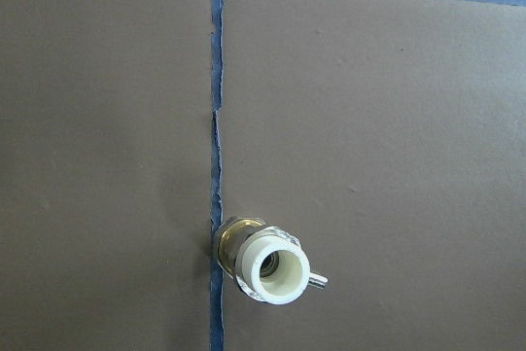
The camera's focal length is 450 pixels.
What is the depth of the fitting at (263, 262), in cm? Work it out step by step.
Actual size ≈ 4.0 cm
Opposite edges: (238, 285), (294, 237)
Apparent size = √((294 − 238)² + (285 − 237)²) = 74 px
Distance from the camera = focal length × actual size / apparent size = 450 × 4.0 / 74 = 24.3 cm
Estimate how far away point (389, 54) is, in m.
0.369
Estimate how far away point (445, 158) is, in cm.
37.8
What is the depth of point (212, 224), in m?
0.325
